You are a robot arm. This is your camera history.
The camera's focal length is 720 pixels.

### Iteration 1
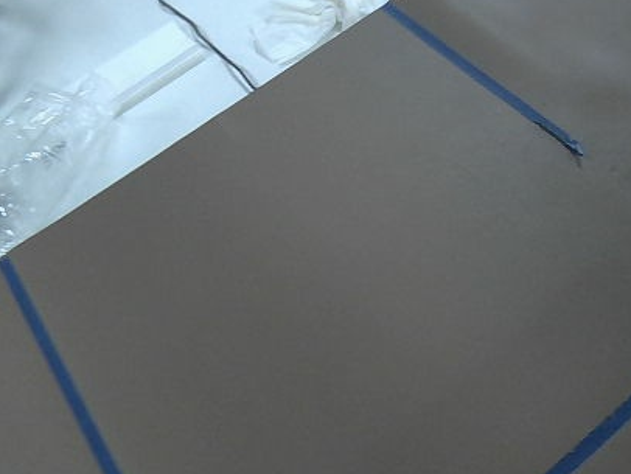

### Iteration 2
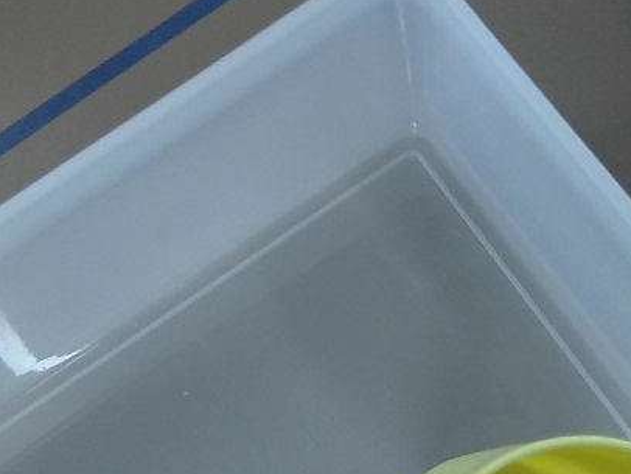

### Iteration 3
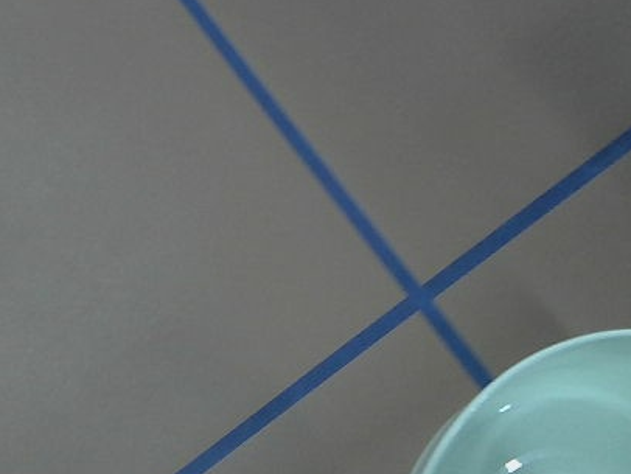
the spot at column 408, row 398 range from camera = 41.0cm.
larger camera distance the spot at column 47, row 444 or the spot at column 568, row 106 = The spot at column 47, row 444.
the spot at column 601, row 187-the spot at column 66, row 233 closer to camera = The spot at column 601, row 187.
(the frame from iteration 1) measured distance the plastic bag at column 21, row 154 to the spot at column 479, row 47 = 47.3cm.
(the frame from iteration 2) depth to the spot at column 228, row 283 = 28.1cm.
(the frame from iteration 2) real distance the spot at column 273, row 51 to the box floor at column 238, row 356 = 12.6cm.
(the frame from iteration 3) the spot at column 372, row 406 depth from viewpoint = 41.5cm.
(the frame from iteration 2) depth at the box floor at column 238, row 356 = 27.3cm.
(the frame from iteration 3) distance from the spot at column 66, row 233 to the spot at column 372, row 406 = 23.2cm.
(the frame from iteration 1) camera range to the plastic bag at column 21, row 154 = 75.8cm.
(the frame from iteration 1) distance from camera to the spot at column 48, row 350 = 54.9cm.
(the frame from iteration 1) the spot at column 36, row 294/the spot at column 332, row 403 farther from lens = The spot at column 36, row 294.
